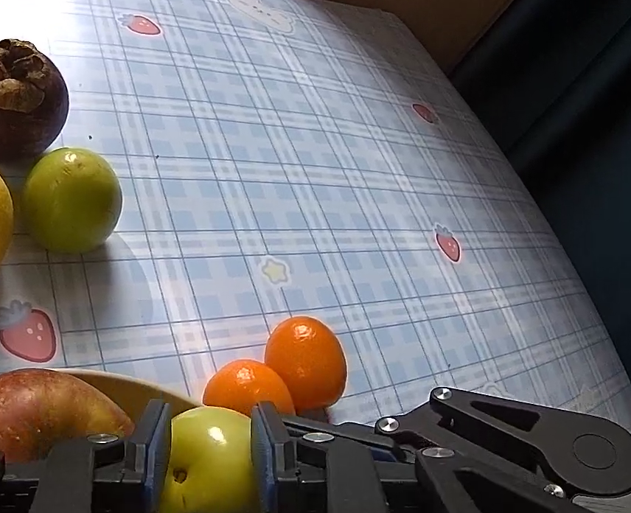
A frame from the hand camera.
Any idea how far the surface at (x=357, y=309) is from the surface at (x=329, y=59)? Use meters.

roughly 0.255 meters

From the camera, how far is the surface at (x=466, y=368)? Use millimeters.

roughly 341 millimeters

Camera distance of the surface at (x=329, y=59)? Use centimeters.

roughly 46.8 centimeters

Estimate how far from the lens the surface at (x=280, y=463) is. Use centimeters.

roughly 10.8 centimeters

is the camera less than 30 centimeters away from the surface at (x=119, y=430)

yep

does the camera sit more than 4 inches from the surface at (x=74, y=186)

yep

